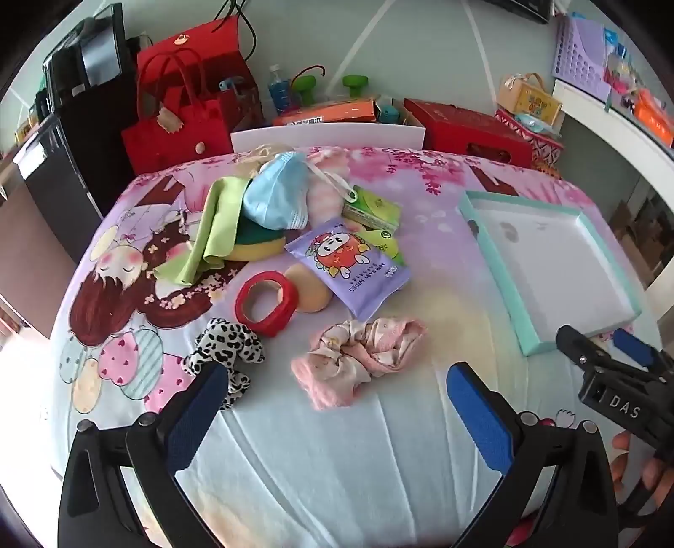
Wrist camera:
Query: What distance separates the point at (464, 490) from the point at (407, 445) in millimetres? A rough figure will do.
Result: 64
Query: Give me the depth of the point at (509, 333). In millimetres, please. A rough figure will do.
Result: 212
Query: Of the point at (423, 229) and the point at (389, 137), which sits deeper in the scene?
Result: point at (389, 137)
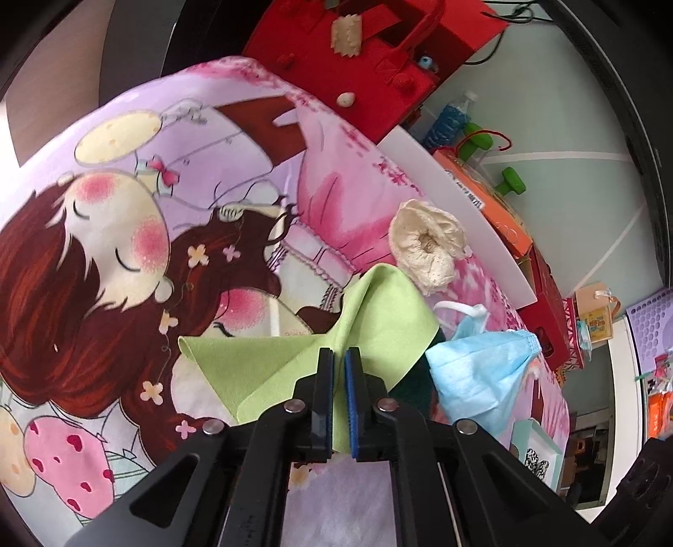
Query: What distance separates the point at (507, 229) from the point at (406, 136) in millimetres? A rough figure will do.
Result: 226
Query: Give me the depth of the point at (507, 229). In millimetres, please. A rough figure will do.
Result: 355
Query: Of the point at (406, 136) and the point at (200, 342), which sits deeper in the scene?
Result: point at (406, 136)
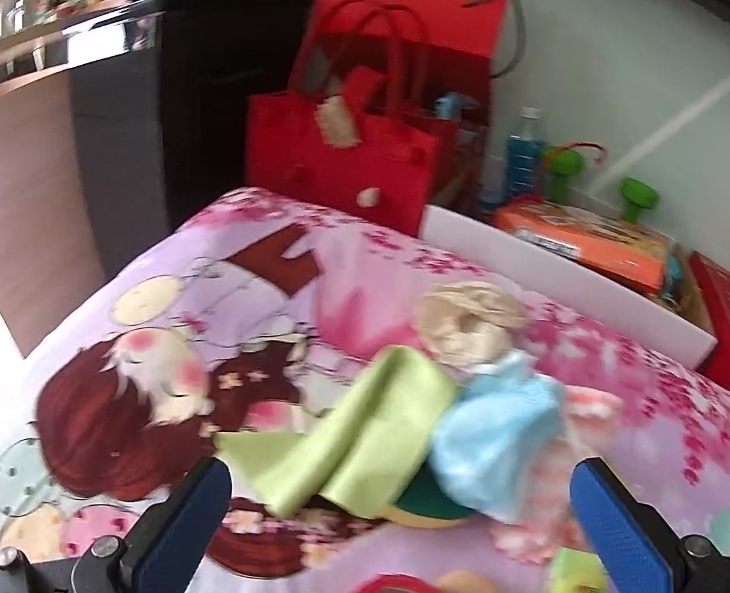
Query: What distance separates the point at (575, 159) from the point at (234, 552) in millimetres? A rough figure will do.
Result: 664
Query: Give me the depth of the point at (234, 552). In millimetres, please. A rough figure will do.
Result: 186
Query: Of the point at (556, 382) and the point at (609, 54), which sits deeper in the scene?
Result: point at (609, 54)
